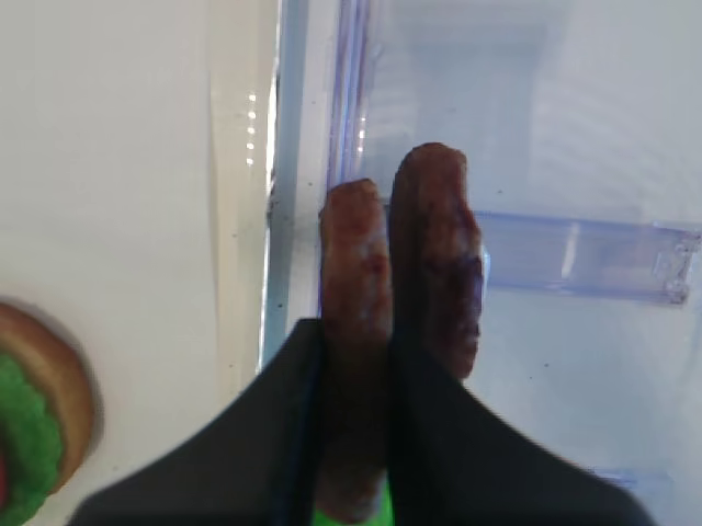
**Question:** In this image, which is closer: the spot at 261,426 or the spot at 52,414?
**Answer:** spot at 261,426

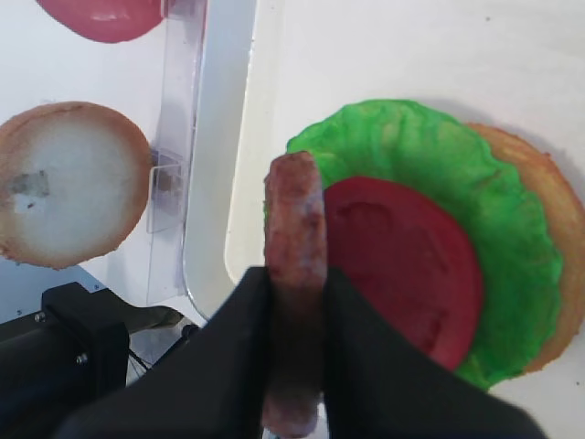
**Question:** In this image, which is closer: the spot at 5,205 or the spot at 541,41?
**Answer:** spot at 541,41

